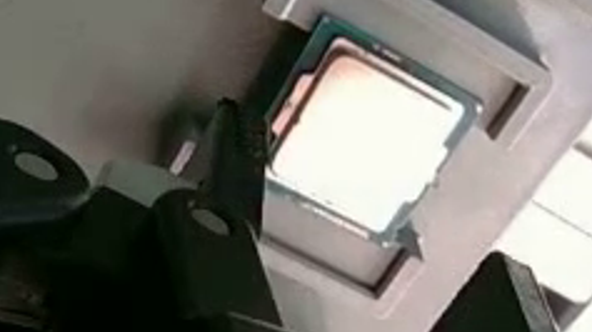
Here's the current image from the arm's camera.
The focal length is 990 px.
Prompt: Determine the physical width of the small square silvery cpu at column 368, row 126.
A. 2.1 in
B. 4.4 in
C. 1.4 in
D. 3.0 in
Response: C.

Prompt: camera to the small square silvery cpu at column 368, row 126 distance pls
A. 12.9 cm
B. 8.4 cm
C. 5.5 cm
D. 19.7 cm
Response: D.

